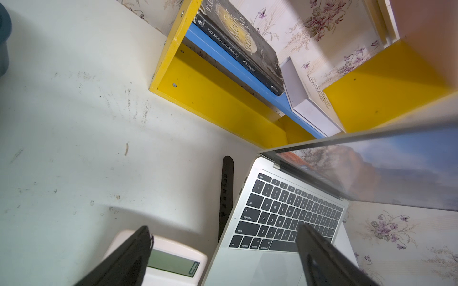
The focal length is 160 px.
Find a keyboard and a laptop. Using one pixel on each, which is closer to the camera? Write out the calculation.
Keyboard: pixel (280, 207), depth: about 23.7 cm
Laptop: pixel (414, 151), depth: about 11.6 cm
Compare the depths: 11.6 < 23.7
Closer: laptop
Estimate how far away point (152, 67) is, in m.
0.354
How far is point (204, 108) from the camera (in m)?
0.389
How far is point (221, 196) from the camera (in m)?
0.318
